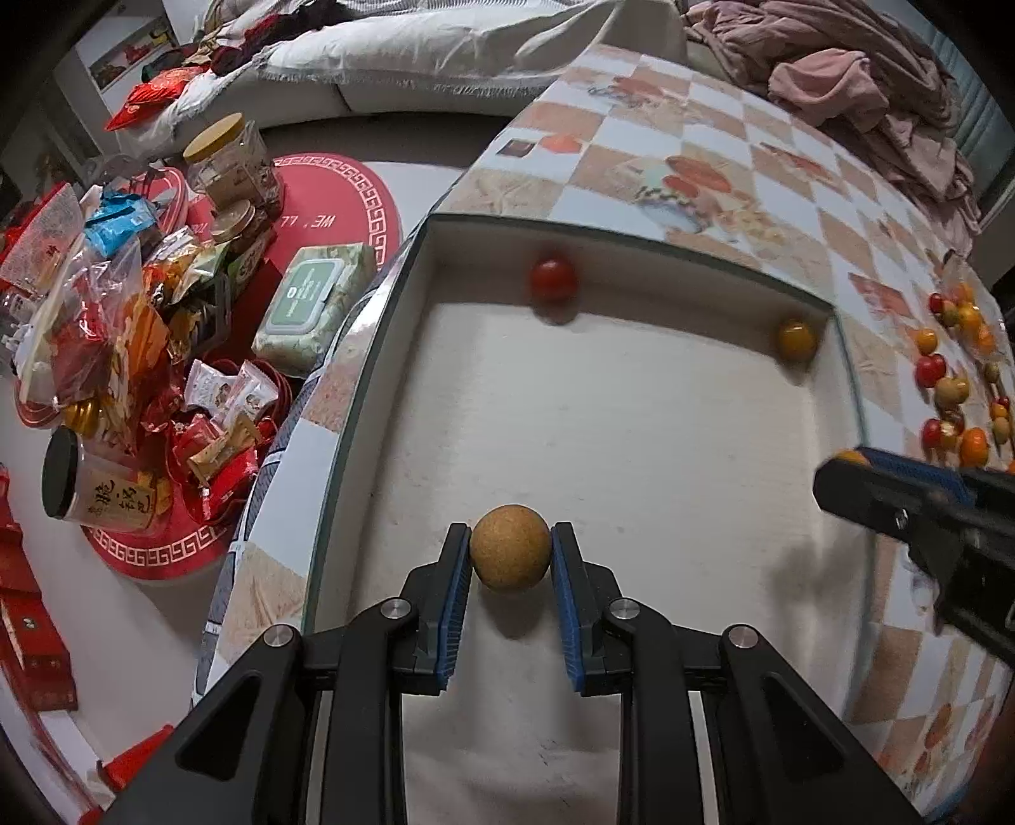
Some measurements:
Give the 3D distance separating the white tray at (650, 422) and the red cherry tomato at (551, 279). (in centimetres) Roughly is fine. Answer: 7
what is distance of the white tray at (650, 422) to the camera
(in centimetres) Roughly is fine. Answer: 15
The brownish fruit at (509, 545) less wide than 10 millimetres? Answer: no
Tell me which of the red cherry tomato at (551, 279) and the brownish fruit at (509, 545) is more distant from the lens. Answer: red cherry tomato
